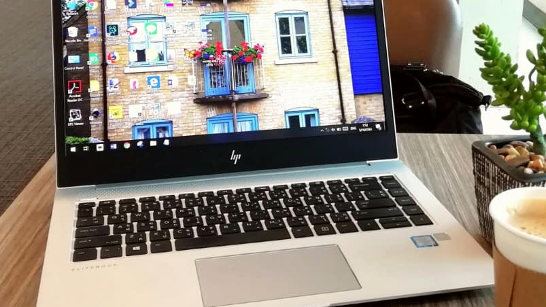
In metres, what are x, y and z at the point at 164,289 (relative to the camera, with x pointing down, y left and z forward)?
(0.13, 0.10, 0.69)

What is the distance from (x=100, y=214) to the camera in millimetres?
834

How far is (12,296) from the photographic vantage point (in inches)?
27.6

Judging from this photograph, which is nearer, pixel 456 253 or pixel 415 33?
pixel 456 253

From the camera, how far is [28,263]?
756 millimetres

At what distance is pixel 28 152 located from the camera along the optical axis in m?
2.94

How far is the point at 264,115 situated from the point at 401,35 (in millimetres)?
921

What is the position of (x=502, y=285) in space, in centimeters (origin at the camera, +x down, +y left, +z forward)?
(11, -19, 61)

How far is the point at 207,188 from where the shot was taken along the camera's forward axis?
90cm

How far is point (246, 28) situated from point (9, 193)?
1.86 meters

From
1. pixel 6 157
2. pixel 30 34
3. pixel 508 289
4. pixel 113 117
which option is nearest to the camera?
pixel 508 289

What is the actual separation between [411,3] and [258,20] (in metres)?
0.90

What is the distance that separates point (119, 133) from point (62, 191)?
0.10 meters

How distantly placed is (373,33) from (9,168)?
6.98 ft

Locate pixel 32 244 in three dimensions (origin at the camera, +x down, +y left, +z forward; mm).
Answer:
(98, 260, 795)

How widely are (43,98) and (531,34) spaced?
135 inches

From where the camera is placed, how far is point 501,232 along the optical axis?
0.60 m

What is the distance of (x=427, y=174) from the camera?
99 centimetres

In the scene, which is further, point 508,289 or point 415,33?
point 415,33

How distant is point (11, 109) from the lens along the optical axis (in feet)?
11.2

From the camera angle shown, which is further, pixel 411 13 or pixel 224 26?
pixel 411 13

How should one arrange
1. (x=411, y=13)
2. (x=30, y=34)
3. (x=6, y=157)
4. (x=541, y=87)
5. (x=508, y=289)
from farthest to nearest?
(x=30, y=34), (x=6, y=157), (x=411, y=13), (x=541, y=87), (x=508, y=289)

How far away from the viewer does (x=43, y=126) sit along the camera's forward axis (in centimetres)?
321
